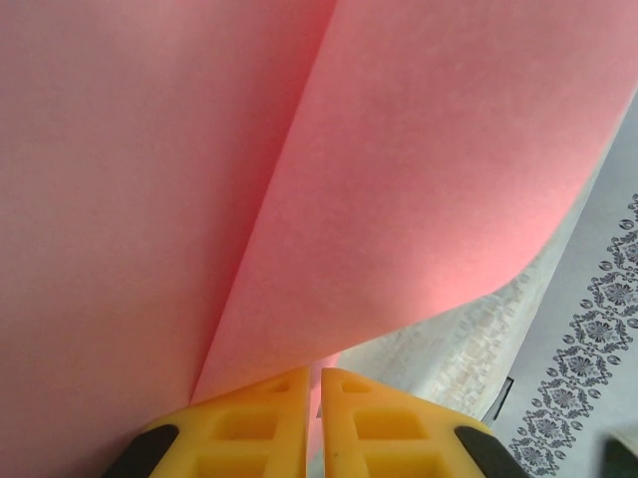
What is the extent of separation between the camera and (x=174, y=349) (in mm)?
67

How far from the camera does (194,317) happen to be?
69 mm

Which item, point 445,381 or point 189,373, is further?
point 445,381

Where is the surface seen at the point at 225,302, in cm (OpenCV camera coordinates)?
(-1.7, 1.2, 7.7)

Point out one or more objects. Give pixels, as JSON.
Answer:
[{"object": "paper", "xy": [399, 179]}]

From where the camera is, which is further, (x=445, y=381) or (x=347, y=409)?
(x=445, y=381)

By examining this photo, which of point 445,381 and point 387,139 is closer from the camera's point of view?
point 387,139

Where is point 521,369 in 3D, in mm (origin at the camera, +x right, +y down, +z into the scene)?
(330, 201, 614)

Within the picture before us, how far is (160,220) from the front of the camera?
0.06 m

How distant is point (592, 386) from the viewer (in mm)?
557

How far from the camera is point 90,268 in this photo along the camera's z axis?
5.0 cm

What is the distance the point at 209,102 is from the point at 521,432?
74.8cm

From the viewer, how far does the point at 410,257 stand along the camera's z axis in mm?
91

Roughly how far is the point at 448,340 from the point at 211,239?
17.0 centimetres

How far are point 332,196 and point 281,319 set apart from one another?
28 mm

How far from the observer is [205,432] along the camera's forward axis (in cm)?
6.2

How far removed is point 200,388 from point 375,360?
0.266 ft

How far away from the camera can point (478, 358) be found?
29.4 cm
